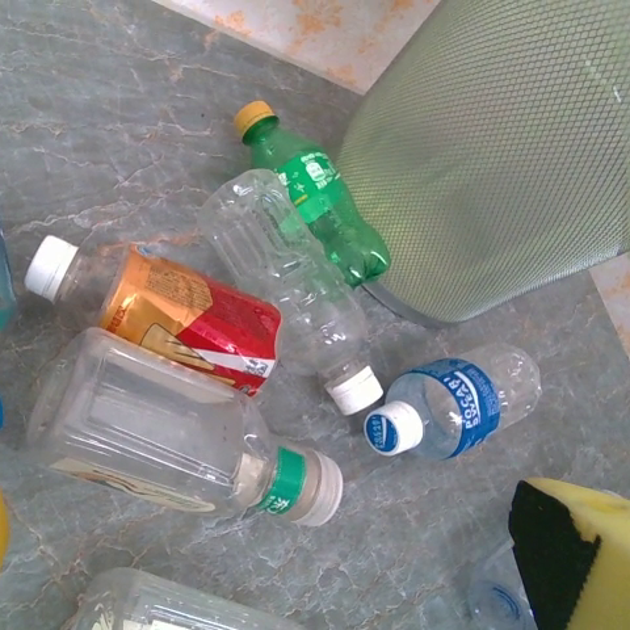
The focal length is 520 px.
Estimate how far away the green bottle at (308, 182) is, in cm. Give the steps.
True size ≈ 16.3 cm
Edge pixels: (244, 105), (383, 273)
Size in pixels = √((383 - 244)² + (273 - 105)²) = 218 px
Distance = focal length × true size / size in pixels = 520 × 16.3 / 218 = 38.9 cm
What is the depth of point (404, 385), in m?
0.347
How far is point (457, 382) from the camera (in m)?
0.334
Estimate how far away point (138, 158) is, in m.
0.362
